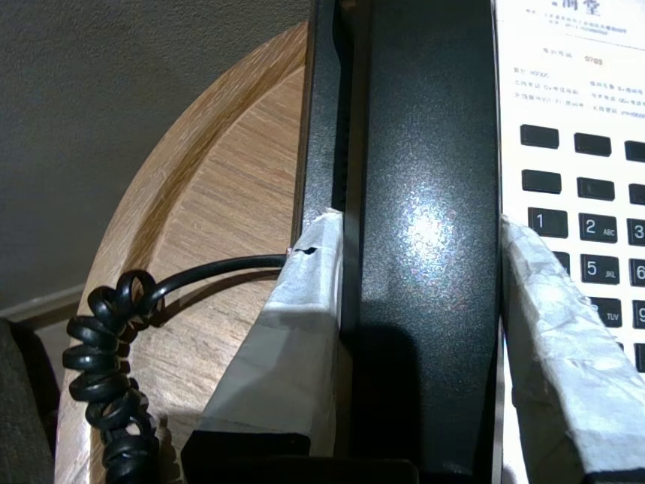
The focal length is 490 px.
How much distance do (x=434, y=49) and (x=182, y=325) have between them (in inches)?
5.16

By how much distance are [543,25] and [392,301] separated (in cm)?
16.2

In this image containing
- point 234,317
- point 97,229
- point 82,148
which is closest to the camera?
point 234,317

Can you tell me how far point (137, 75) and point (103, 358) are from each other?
0.278 metres

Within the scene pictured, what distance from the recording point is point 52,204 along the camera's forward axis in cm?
49.3

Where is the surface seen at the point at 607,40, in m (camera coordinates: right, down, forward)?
(0.120, -0.085, 0.195)

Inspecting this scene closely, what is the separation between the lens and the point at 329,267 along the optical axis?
90 millimetres

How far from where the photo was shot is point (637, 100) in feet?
0.616

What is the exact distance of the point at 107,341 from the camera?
0.162 metres

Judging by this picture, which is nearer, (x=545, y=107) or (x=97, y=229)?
(x=545, y=107)

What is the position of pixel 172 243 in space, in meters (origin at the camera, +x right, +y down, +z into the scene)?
(-0.057, 0.001, 0.197)

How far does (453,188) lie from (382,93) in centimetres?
2.5

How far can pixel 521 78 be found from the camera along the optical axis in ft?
0.600

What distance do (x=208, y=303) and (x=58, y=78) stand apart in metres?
0.253

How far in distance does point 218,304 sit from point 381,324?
0.368 ft

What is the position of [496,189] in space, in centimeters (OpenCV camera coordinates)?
(3.6, -1.1, 9.7)

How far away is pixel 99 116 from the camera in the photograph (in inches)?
15.88

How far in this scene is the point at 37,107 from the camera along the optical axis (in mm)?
372

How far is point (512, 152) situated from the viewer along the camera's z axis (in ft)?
0.571

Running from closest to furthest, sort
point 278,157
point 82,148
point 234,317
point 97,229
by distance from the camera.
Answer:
point 234,317, point 278,157, point 82,148, point 97,229

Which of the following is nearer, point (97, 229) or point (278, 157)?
point (278, 157)

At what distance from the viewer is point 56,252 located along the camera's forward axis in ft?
1.907

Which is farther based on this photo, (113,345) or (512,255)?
(113,345)
